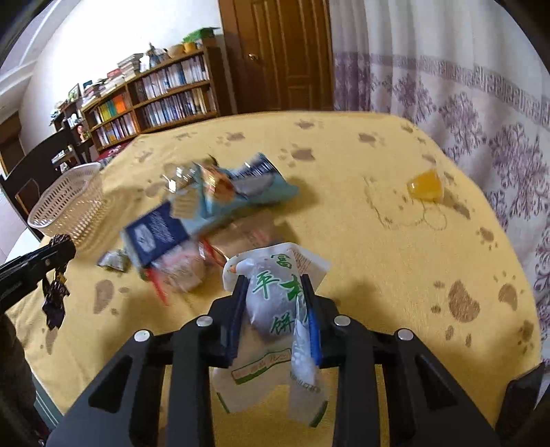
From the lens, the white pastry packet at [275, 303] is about 3.7 inches away.
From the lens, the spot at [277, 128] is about 16.0 inches away.
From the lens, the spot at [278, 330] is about 3.7 inches away.
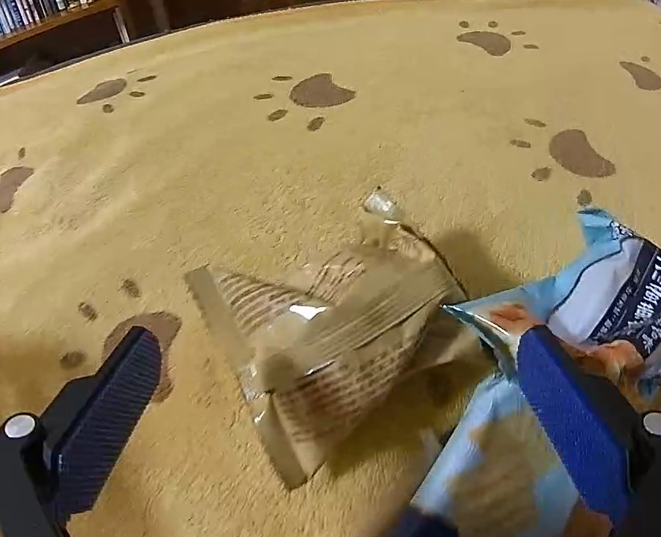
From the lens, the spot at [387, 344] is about 5.1 inches away.
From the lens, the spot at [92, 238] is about 8.3 inches away.
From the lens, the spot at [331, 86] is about 10.8 inches away.
